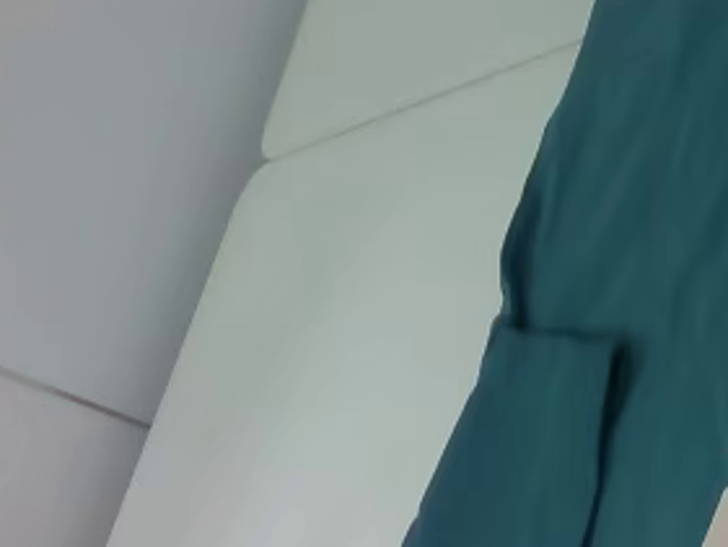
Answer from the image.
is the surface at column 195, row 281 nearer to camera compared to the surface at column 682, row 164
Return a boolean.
false

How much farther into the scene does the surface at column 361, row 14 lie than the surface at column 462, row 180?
8.1 inches

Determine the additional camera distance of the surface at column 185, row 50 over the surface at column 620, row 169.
16.7 inches

